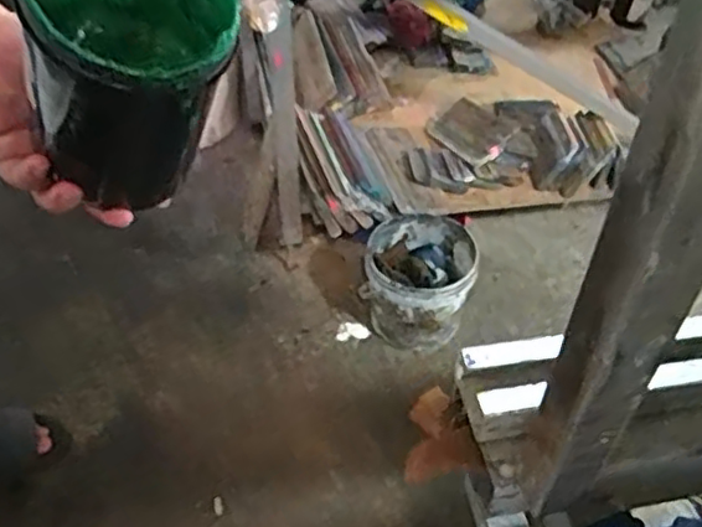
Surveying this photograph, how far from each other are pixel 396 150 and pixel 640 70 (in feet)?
2.712

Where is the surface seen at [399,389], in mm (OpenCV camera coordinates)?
(103, 266, 1499)

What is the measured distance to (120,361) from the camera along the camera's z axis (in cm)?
158.2

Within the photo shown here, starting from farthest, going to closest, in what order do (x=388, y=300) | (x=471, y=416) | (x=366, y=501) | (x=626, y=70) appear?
1. (x=626, y=70)
2. (x=388, y=300)
3. (x=366, y=501)
4. (x=471, y=416)

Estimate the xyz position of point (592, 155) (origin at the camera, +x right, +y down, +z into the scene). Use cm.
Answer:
(53.3, -23.3, 161.7)

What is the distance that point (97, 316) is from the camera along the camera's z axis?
1.656 metres

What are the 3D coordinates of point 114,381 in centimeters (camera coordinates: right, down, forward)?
(-48.7, 25.1, 154.6)

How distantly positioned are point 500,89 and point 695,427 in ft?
5.445

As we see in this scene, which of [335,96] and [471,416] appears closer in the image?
[471,416]

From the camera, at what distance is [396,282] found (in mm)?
1451

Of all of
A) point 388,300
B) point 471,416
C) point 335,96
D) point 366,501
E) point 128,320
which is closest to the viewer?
point 471,416

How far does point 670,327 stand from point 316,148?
4.425 ft

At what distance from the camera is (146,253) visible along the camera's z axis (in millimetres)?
1764

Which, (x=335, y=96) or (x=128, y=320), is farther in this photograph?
(x=335, y=96)

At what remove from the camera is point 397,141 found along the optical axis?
1.758 metres

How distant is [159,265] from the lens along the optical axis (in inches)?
68.93

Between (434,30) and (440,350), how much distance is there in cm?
91.2

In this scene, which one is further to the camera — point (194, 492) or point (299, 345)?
point (299, 345)

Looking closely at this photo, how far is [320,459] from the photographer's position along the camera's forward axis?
1.386 metres

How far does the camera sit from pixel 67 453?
139.9 cm

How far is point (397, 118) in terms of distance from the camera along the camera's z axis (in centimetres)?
185.8

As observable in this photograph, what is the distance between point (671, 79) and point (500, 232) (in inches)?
68.85

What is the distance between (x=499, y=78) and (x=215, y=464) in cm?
125.8
